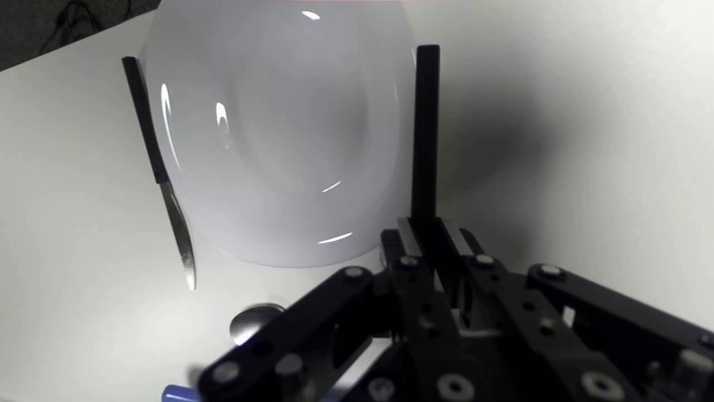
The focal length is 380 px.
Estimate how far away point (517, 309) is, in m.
0.094
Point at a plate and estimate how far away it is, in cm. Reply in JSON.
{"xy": [290, 128], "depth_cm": 28.8}
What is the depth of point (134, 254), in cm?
40.6
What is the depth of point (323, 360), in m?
0.100
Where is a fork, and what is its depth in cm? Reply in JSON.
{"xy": [426, 134], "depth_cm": 16.3}
